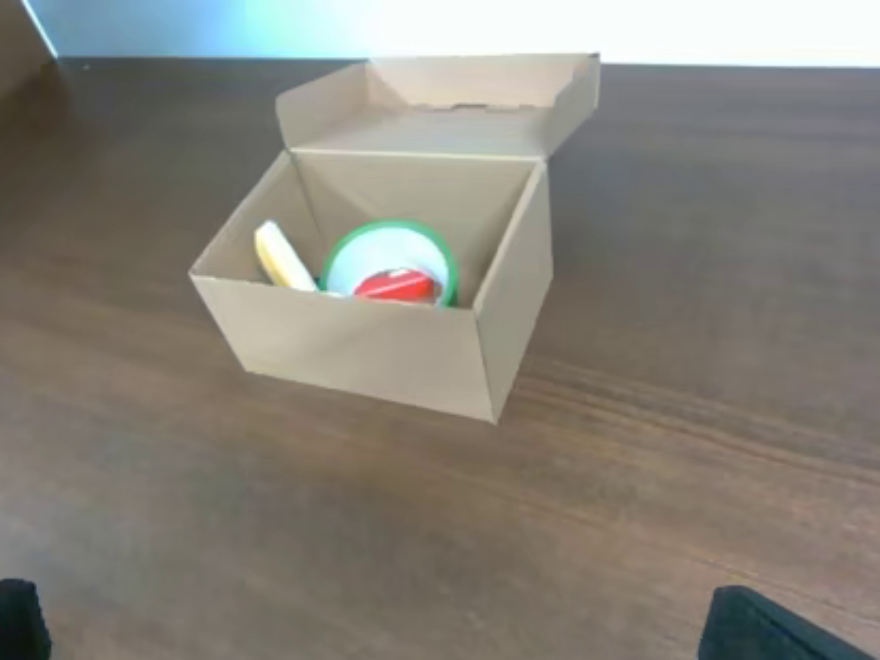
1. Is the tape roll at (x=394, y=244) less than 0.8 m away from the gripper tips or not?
Yes.
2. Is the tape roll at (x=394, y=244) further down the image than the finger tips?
No.
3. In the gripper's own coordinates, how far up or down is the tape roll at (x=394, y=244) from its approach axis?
Down by 0.052 m.
